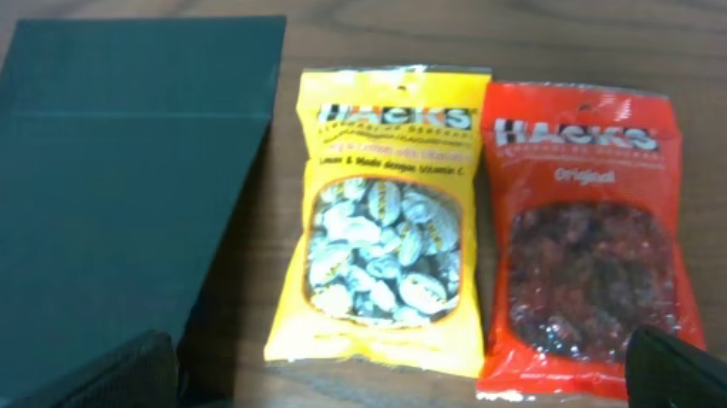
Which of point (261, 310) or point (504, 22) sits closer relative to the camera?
point (261, 310)

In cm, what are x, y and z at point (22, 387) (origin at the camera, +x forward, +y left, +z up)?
(19.3, 13.5, -7.3)

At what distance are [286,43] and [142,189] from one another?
13.3 centimetres

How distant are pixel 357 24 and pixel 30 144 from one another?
0.224 metres

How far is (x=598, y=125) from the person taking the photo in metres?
0.253

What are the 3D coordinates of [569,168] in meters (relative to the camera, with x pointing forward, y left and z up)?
(0.233, -0.108, 0.019)

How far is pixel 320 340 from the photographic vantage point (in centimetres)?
23.6

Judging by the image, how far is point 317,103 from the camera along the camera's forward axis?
0.902ft

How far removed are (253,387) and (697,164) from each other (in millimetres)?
282

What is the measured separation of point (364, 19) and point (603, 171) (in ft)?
0.604

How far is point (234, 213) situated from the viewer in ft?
0.937

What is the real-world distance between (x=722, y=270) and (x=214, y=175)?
28.6cm

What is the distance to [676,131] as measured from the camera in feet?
0.815

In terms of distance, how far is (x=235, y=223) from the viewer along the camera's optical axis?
0.284 meters

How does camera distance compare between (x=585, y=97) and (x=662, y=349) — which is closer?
(x=662, y=349)

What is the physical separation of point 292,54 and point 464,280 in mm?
189

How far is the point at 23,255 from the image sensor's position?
0.241 m

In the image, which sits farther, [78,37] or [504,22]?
[78,37]

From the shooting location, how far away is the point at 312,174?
255 mm

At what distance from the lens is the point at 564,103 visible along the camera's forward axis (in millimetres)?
252

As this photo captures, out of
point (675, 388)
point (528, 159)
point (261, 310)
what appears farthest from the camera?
point (261, 310)

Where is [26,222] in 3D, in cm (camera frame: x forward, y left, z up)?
(25.6, 17.9, -1.0)

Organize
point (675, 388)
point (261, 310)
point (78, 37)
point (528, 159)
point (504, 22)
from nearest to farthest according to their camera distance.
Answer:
1. point (675, 388)
2. point (528, 159)
3. point (261, 310)
4. point (504, 22)
5. point (78, 37)
